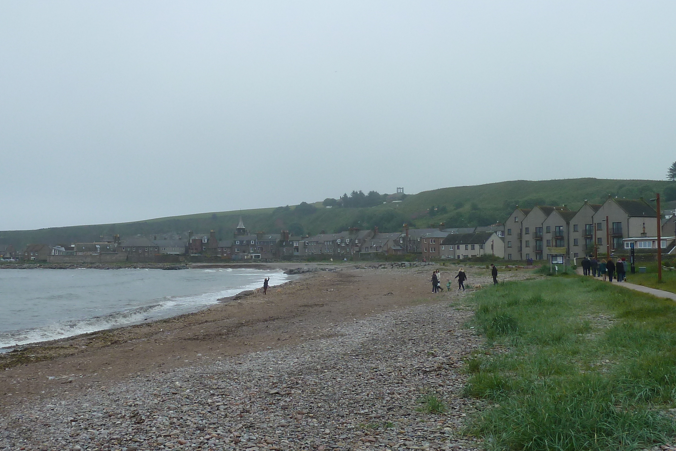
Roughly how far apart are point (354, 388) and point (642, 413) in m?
5.56

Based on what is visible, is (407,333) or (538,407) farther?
(407,333)

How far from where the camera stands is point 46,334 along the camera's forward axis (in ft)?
93.3

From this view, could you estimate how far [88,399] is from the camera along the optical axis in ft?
43.6

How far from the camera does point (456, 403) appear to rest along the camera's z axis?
1123 centimetres

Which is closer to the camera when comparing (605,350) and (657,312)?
(605,350)

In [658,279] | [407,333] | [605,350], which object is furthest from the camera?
[658,279]

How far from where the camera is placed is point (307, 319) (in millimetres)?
30703

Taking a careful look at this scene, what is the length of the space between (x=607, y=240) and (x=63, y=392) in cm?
6204

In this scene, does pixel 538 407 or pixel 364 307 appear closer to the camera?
pixel 538 407

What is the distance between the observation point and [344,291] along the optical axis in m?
51.2

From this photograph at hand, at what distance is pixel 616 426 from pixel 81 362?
54.0ft

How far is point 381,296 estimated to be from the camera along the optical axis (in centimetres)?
4412

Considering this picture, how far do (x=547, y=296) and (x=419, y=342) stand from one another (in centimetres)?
1136

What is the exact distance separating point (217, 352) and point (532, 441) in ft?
44.4

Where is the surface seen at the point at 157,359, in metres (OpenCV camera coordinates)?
(-5.95, 4.42, 19.26)

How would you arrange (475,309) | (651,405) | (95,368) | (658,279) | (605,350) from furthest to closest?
1. (658,279)
2. (475,309)
3. (95,368)
4. (605,350)
5. (651,405)

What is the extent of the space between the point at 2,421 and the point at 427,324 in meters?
16.4

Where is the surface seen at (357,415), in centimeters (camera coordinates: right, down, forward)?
(32, 338, 1072)

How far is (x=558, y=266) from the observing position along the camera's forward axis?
59.5 meters

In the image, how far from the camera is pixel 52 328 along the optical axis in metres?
30.9

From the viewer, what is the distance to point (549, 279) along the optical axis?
44.0 meters

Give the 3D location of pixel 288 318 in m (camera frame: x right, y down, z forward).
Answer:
(-2.64, 4.89, 31.30)
